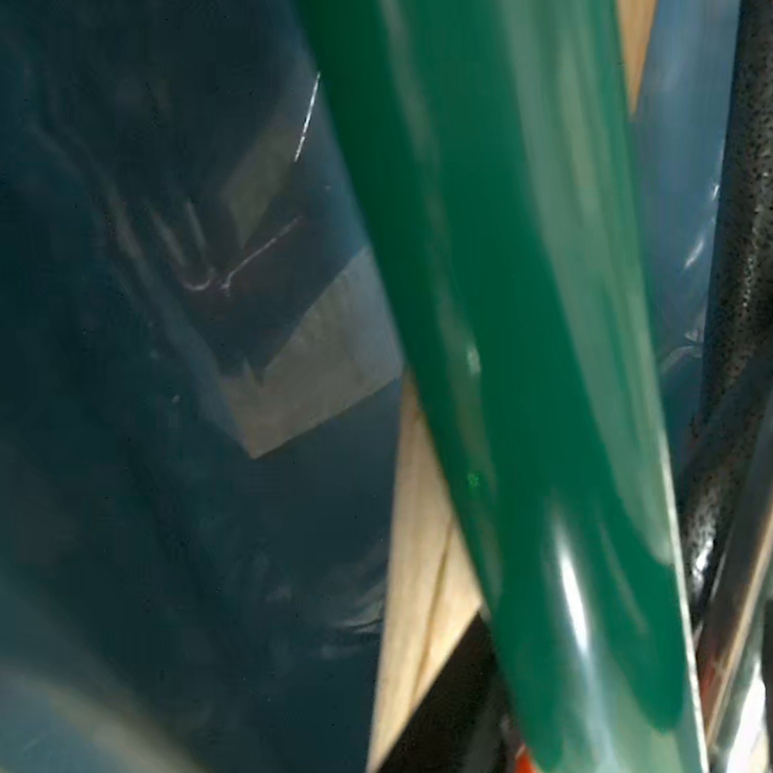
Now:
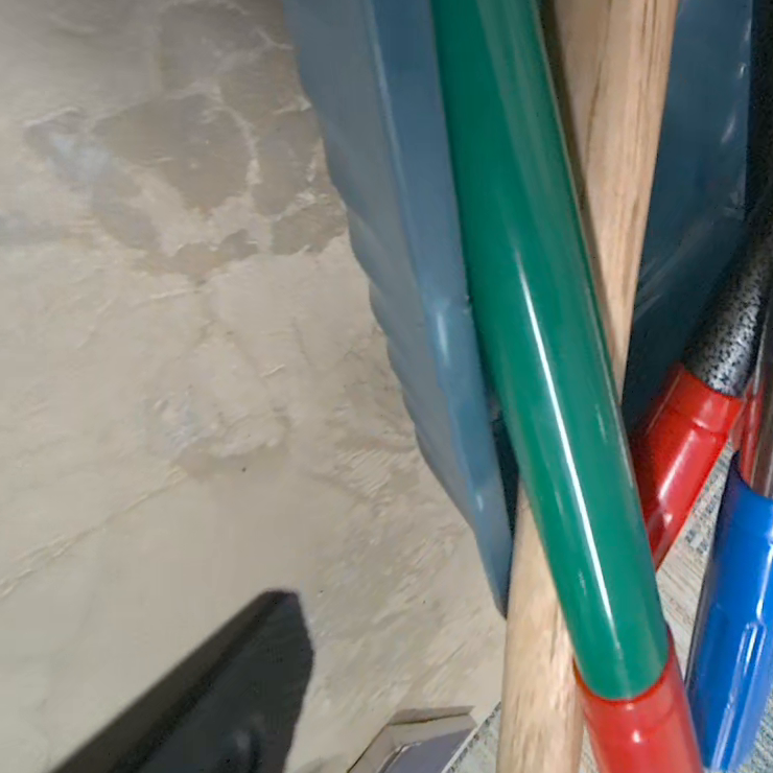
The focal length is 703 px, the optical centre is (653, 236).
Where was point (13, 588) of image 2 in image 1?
out of view
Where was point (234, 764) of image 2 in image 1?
on the gripper
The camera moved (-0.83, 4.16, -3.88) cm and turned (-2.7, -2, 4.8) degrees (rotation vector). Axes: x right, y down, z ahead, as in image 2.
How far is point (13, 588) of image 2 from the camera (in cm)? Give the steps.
In image 1: out of view, so can't triangulate
Estimated depth ≈ 16.0 cm
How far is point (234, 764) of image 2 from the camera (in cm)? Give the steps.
In image 1: it moves with the camera, so can't triangulate
Estimated depth ≈ 7.7 cm
